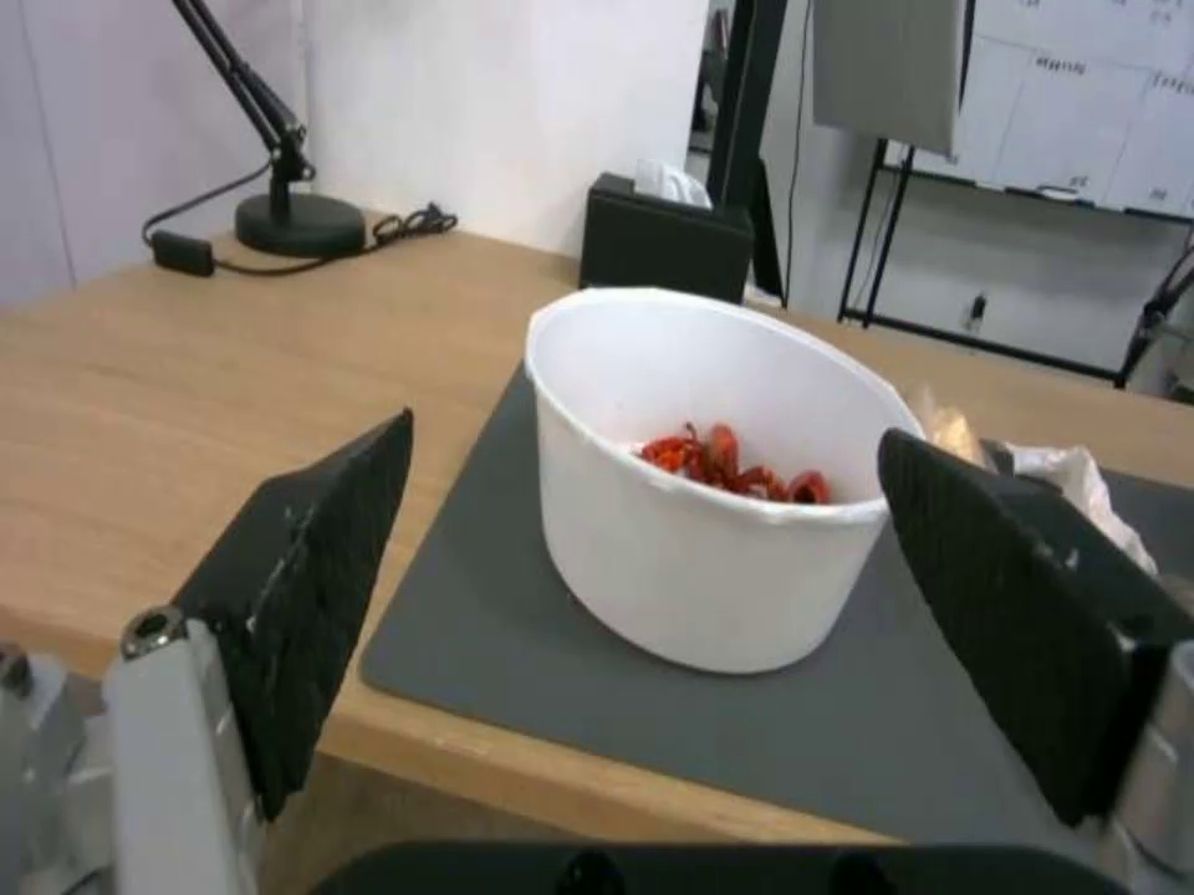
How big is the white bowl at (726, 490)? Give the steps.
True span ≈ 17.6 cm
Endpoints: (536, 414), (870, 549)
Span in pixels = √((870 − 536)² + (549 − 414)²) = 360 px
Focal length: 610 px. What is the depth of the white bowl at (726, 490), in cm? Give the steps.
Depth = focal length × true span ÷ span in pixels = 610 × 17.6 ÷ 360 = 29.8 cm
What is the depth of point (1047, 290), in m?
2.74
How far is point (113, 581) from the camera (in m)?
0.30
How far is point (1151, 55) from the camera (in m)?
2.32
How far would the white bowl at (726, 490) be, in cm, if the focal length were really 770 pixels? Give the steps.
Depth = focal length × true span ÷ span in pixels = 770 × 17.6 ÷ 360 = 37.6 cm
